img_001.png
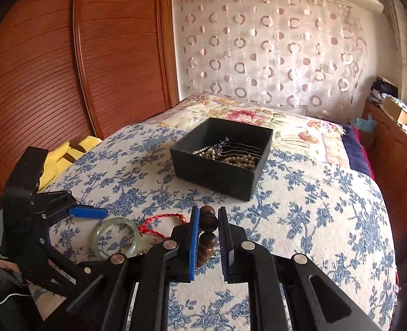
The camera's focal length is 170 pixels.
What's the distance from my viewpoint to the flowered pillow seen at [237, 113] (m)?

Somewhere near 1.209 m.

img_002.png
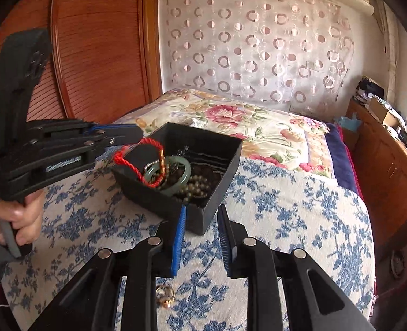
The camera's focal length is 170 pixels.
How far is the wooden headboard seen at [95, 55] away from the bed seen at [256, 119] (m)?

roughly 1.113 m

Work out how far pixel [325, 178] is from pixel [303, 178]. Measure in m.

Roughly 0.551 m.

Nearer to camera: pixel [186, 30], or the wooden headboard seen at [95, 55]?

Looks like the wooden headboard seen at [95, 55].

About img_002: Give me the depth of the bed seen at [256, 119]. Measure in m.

It's 1.022 m away.

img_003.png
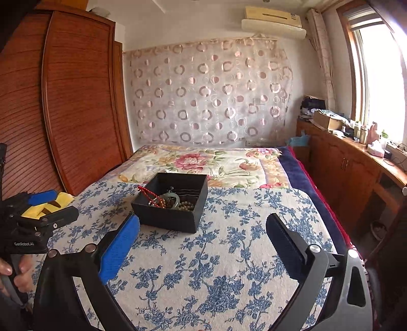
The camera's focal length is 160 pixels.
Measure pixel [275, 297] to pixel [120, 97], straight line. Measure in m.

Somewhere around 2.489 m.

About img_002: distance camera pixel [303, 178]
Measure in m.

It's 0.239 m away.

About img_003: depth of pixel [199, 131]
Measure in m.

2.129 m.

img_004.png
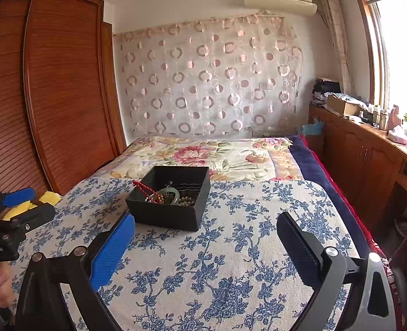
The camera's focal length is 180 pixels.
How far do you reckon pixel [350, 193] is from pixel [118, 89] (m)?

Roughly 2.871 m.

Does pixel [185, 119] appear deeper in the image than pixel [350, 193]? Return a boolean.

True

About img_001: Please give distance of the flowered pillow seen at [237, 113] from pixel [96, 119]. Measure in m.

About 0.958 m, straight-line.

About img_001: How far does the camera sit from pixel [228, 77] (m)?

It's 1.906 m away.

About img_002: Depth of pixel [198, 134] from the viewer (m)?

It's roughly 0.249 m from the lens.

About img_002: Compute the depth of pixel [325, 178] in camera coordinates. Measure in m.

Close to 0.615 m.

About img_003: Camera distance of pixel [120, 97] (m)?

Around 1.869 m.

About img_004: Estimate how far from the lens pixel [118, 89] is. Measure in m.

Roughly 2.045 m.

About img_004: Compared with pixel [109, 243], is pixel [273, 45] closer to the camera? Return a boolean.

False

